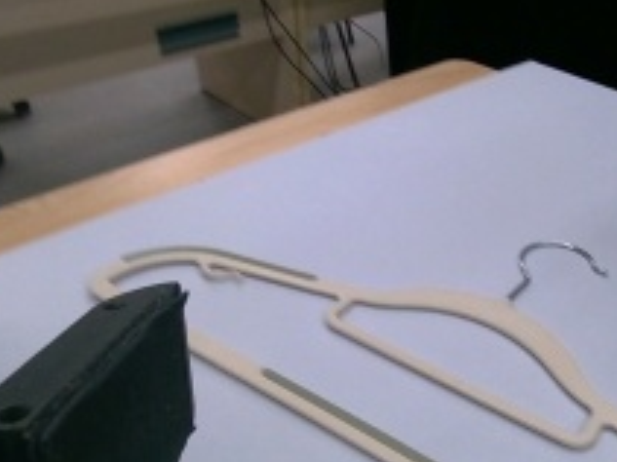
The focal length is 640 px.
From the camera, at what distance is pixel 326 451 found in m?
0.28

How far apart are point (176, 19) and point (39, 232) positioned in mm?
1174

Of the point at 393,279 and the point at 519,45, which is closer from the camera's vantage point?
the point at 393,279

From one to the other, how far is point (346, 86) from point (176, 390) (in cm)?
196.6

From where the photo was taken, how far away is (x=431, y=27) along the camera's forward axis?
4.829 ft

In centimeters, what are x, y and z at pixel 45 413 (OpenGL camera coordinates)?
(-2.6, -1.8, -6.6)

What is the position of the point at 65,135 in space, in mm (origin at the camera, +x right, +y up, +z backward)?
(-708, 277, -2007)

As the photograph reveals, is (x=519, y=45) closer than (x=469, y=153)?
No

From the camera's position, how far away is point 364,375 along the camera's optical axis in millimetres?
315

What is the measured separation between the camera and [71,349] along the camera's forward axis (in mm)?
79

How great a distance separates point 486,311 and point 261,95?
169.3 cm

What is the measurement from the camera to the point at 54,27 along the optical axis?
1406mm

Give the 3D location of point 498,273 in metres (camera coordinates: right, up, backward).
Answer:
(0.117, -0.026, -0.377)

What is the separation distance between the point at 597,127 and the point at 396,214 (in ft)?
0.75

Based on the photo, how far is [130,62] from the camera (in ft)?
5.01

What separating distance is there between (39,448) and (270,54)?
184.4 centimetres

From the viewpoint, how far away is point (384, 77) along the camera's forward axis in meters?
2.09

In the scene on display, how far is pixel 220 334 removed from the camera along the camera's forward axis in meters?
0.35

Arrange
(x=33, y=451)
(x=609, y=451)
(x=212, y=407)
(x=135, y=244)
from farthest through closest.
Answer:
1. (x=135, y=244)
2. (x=212, y=407)
3. (x=609, y=451)
4. (x=33, y=451)

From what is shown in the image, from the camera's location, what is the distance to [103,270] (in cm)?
39.7

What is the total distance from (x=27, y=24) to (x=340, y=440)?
4.369ft

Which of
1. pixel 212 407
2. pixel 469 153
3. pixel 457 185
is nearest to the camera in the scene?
pixel 212 407

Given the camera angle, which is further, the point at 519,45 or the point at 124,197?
the point at 519,45
